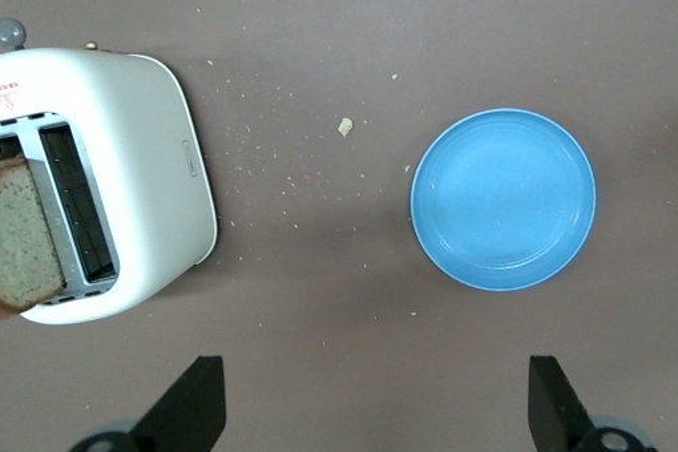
Measured from the gripper's fingertips, the farther of the blue plate near (503, 200) and the bread slice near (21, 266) is the blue plate.
For the white toaster near (101, 125) to end up where the bread slice near (21, 266) is, the camera-frame move is 1.8 inches left, 4.1 inches down and 0.9 inches back.
